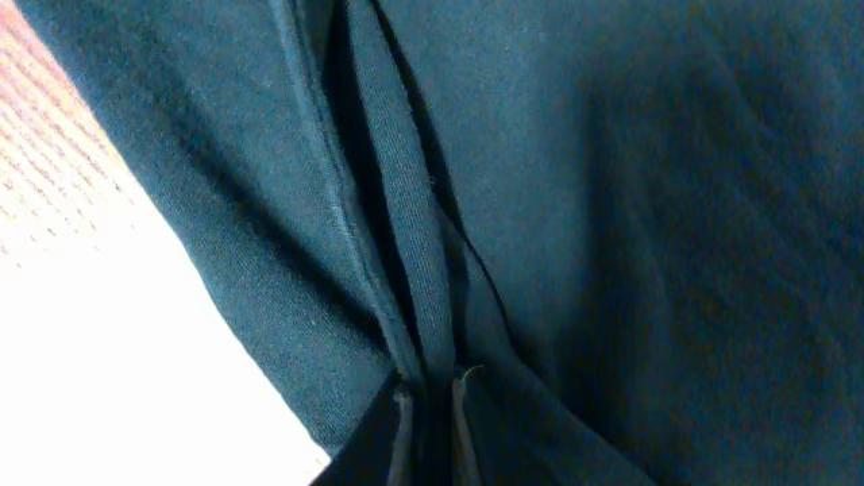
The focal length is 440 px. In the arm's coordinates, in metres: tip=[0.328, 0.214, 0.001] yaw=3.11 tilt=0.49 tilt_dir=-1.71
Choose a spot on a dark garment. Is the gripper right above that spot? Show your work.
Dark garment: at (508, 200)
Spot straight below the gripper: (426, 399)
Error right in the image ≈ 0.021 m
Error up in the image ≈ 0.045 m
Image right, in the arm's axes = (cos(yaw), sin(yaw)) = (cos(3.11), sin(3.11)) = (-1.000, 0.032)
Image up, in the arm's axes = (-sin(yaw), cos(yaw)) = (-0.032, -1.000)
Move = error right × image right + error up × image up = 0.021 × (-1.000, 0.032) + 0.045 × (-0.032, -1.000) = (-0.022, -0.044) m
Target = tip + move = (0.328, 0.214) + (-0.022, -0.044) = (0.306, 0.170) m
Distance to move = √((-0.022)² + (-0.044)²) = 0.049 m
Lined up (within 0.02 m)? 0.049 ≥ 0.02, so no
